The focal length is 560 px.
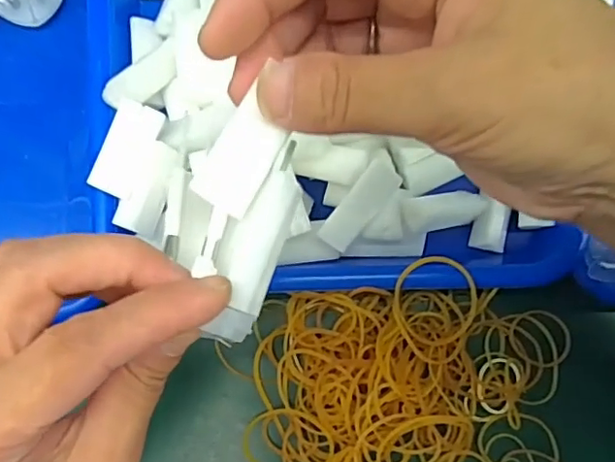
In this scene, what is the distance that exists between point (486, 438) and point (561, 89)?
0.216 meters

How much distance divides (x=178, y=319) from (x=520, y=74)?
0.104m

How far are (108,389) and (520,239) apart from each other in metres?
0.234

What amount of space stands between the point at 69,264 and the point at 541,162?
0.417 ft

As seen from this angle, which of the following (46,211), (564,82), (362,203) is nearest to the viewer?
(564,82)

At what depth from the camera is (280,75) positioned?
0.164 metres

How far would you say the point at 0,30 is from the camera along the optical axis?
0.322 metres

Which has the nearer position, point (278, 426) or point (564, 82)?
point (564, 82)

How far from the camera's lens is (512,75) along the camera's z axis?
14.1 centimetres

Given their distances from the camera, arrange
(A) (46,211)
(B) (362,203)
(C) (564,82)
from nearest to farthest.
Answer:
(C) (564,82)
(B) (362,203)
(A) (46,211)

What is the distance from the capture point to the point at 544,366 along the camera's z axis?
12.03 inches

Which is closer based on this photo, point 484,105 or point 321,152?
point 484,105

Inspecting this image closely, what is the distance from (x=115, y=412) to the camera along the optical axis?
0.529 ft

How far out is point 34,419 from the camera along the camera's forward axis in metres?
0.134

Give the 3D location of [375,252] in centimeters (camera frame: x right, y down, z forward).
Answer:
(3.5, 1.3, 29.8)

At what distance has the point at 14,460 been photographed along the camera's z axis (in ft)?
0.447

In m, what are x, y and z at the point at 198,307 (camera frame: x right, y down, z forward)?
(-0.031, 0.022, 0.152)

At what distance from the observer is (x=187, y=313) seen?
0.150 m

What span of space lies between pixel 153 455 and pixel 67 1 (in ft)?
0.909

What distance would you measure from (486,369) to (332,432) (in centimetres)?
9.0

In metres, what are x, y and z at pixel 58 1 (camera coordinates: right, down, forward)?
(-0.139, -0.126, 0.320)

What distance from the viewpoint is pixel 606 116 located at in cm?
14.4

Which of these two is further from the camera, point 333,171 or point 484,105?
point 333,171
